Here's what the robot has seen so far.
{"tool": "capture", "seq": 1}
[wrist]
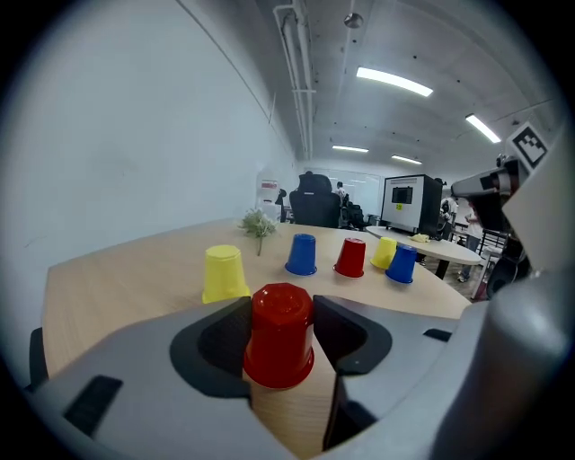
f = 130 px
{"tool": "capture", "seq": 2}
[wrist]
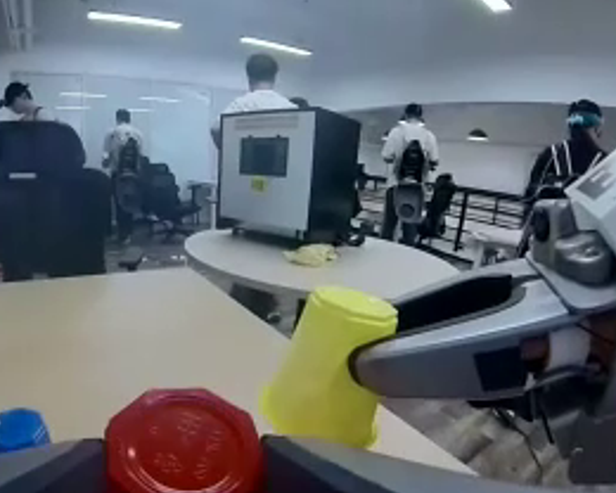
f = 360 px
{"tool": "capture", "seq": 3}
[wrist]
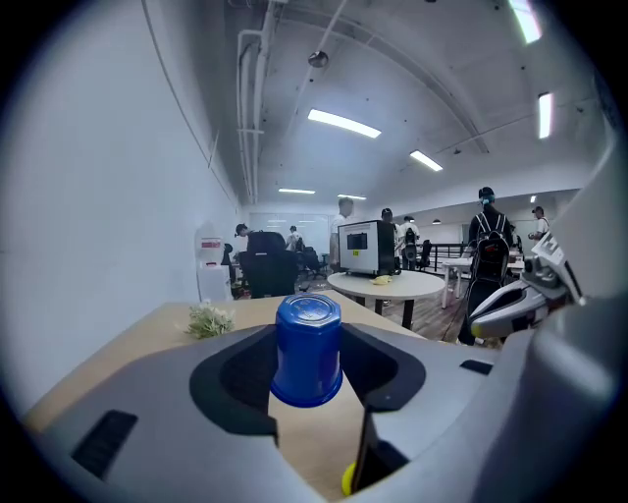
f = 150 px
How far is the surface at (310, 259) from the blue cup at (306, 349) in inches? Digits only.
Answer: 191.0
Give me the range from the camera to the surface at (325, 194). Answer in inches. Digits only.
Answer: 229.5
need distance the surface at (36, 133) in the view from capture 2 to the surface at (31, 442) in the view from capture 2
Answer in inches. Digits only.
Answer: 39.7
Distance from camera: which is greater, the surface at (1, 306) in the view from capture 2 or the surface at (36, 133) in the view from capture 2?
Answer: surface at (36, 133) in the view from capture 2
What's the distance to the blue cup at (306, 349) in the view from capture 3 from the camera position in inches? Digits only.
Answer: 3.8
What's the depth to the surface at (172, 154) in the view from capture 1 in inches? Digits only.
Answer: 20.9
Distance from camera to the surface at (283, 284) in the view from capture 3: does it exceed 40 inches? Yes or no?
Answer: yes
